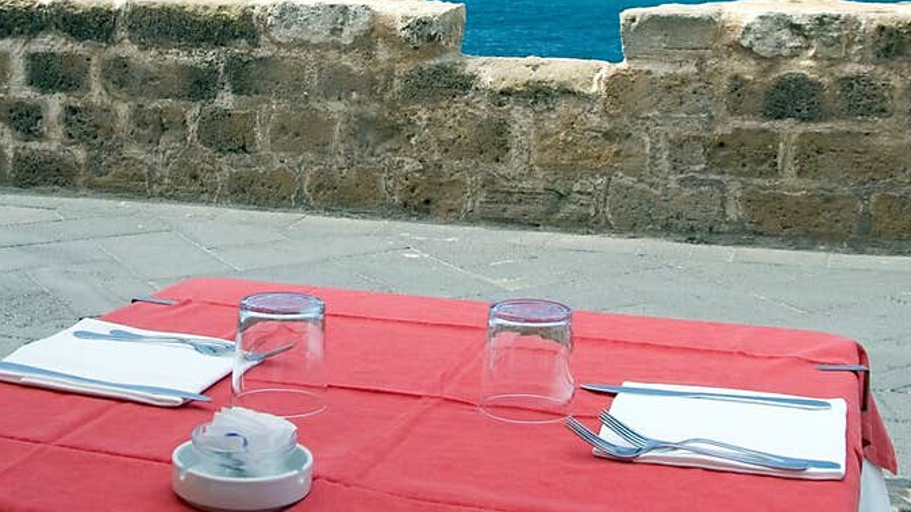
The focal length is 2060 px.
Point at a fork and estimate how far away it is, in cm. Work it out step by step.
Location: (687, 447)
Edge pixels: (567, 426), (834, 465)
Size in the image = √((834 − 567)² + (465 − 426)²) = 270 px
True size ≈ 20.4 cm
Distance = focal length × true size / size in the image = 2060 × 20.4 / 270 = 155.6 cm
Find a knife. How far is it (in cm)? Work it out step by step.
Location: (718, 395)
Edge pixels: (579, 387), (829, 403)
Size in the image = √((829 − 579)² + (403 − 387)²) = 251 px
True size ≈ 20.5 cm
Distance = focal length × true size / size in the image = 2060 × 20.5 / 251 = 168.2 cm
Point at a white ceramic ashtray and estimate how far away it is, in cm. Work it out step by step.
Location: (241, 484)
Edge pixels: (173, 481), (311, 484)
Size in the image = √((311 − 173)² + (484 − 481)²) = 138 px
True size ≈ 9.7 cm
Distance = focal length × true size / size in the image = 2060 × 9.7 / 138 = 144.8 cm
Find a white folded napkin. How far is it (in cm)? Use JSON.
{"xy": [115, 364], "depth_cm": 175.1}
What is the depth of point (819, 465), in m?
1.539
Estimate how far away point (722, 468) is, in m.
1.542
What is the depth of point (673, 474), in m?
1.530
